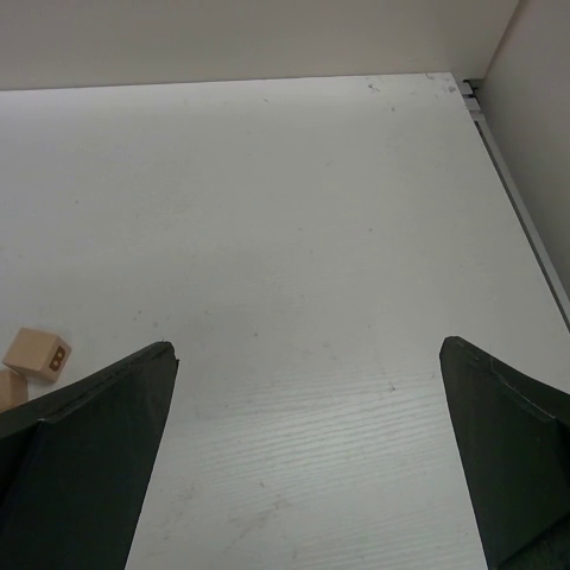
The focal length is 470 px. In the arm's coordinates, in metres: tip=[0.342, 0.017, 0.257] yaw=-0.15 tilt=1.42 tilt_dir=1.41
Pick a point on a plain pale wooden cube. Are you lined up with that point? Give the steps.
Plain pale wooden cube: pixel (38, 353)
Spot straight below the gripper: (293, 476)
Error right in the picture ≈ -0.192 m
Error up in the picture ≈ 0.079 m
Picture right, in the arm's axes = (cos(yaw), sin(yaw)) = (cos(-0.15), sin(-0.15)) = (0.989, -0.149)
Picture up, in the arm's axes = (-sin(yaw), cos(yaw)) = (0.149, 0.989)
Move = error right × picture right + error up × picture up = -0.192 × (0.989, -0.149) + 0.079 × (0.149, 0.989) = (-0.178, 0.107) m
Goal = tip + move = (0.342, 0.017) + (-0.178, 0.107) = (0.164, 0.124) m
Distance to move = √((-0.178)² + 0.107²) = 0.208 m
Lined up (within 0.02 m)? 0.208 ≥ 0.02, so no
